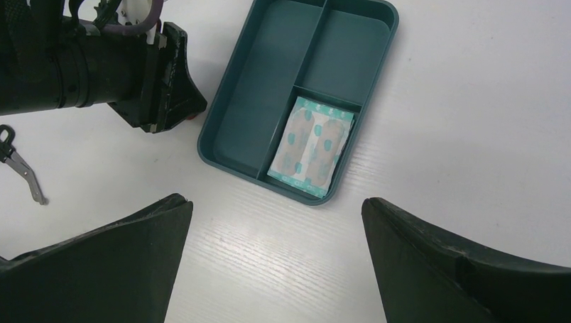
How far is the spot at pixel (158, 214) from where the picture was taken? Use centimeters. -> 11.0 cm
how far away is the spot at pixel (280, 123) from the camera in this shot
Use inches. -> 12.7 in
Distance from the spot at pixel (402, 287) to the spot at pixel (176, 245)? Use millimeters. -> 90 mm
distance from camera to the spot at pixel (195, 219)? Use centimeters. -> 34.8 cm
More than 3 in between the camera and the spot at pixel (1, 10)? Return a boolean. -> true
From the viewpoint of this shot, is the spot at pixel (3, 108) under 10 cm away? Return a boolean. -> false
